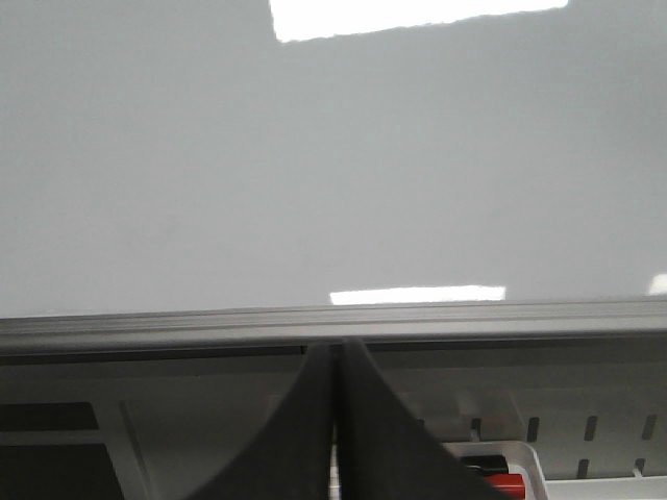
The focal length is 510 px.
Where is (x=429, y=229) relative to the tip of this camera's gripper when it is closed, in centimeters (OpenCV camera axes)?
(5.1, -3.7, 17.1)

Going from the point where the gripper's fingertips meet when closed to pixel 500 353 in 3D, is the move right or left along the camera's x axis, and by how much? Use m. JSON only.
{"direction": "right", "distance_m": 0.091}

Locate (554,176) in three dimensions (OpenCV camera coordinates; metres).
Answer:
(0.120, -0.035, 0.285)

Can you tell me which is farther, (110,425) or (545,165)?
(110,425)

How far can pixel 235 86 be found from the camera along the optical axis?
303 mm

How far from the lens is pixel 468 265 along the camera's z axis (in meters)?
0.286

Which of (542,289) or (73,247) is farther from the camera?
(73,247)

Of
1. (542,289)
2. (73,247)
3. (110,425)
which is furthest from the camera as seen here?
(110,425)

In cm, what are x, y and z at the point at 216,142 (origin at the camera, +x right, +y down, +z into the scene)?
(-7.2, -5.7, 30.2)

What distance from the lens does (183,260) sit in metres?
0.298

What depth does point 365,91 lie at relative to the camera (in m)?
0.296

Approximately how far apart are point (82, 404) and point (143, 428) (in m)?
0.044

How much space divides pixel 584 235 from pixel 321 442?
0.251m

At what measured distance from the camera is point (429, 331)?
279 millimetres

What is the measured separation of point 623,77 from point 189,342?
0.283 metres

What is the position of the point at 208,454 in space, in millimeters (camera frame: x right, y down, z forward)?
(-96, 161, 383)

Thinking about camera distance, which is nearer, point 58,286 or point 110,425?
point 58,286

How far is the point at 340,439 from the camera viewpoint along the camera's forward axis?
9.4cm

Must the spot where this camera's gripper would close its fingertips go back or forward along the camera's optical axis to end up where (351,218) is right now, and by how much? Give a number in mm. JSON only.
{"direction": "forward", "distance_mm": 175}

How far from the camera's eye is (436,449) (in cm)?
7.2

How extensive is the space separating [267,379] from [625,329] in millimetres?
208

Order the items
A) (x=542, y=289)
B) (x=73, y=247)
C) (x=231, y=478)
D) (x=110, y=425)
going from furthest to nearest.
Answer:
1. (x=110, y=425)
2. (x=73, y=247)
3. (x=542, y=289)
4. (x=231, y=478)

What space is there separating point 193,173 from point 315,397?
0.782 ft

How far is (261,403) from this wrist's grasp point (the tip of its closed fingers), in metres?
0.261

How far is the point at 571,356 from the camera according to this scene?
0.944 feet

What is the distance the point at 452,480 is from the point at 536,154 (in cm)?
25.4

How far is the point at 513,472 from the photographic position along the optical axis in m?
0.361
